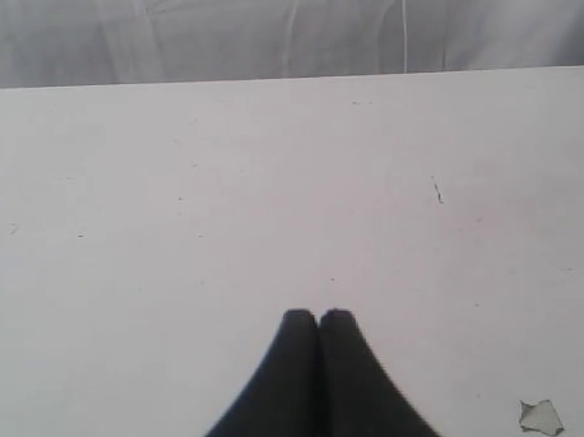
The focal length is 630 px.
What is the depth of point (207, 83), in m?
0.754
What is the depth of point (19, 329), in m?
0.391
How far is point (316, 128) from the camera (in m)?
0.628
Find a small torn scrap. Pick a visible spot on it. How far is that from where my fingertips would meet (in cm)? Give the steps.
Where the fingertips would meet: at (318, 355), depth: about 12.0 cm
Small torn scrap: at (538, 417), depth: about 31.8 cm
Ahead = object depth - fingertip depth = 31.8 - 12.0 = 19.8 cm
Right of the fingertips: about 11.3 cm
Down from the fingertips: about 8.3 cm
Total distance = sqrt(ahead^2 + right^2 + down^2) = sqrt(19.8^2 + 11.3^2 + 8.3^2) = 24.3 cm
